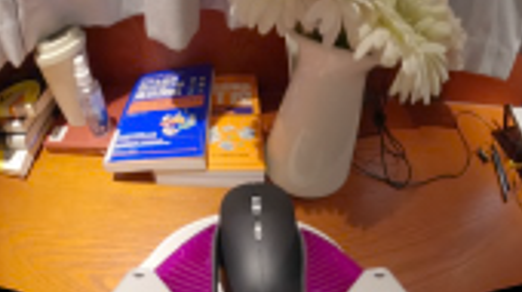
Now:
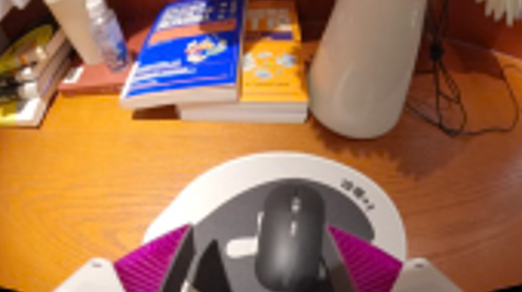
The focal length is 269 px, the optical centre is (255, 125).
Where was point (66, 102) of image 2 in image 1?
[50, 158]
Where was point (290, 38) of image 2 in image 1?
[250, 112]
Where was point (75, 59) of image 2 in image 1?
[59, 118]
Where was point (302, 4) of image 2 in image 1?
[262, 77]
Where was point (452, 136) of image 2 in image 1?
[399, 189]
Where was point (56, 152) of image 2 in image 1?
[44, 203]
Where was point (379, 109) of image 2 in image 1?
[326, 173]
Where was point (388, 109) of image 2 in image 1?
[334, 172]
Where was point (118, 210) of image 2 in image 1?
[104, 259]
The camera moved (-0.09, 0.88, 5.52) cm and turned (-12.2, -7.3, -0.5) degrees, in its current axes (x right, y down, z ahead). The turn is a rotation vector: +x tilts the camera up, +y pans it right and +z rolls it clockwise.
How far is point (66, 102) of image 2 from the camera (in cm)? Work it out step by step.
In image 1: (50, 158)
Lens distortion: too large to triangulate
Depth by eye ~ 35.5 cm
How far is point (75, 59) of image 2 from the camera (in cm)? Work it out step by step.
In image 1: (59, 118)
Lens distortion: too large to triangulate
Depth by eye ~ 37.9 cm
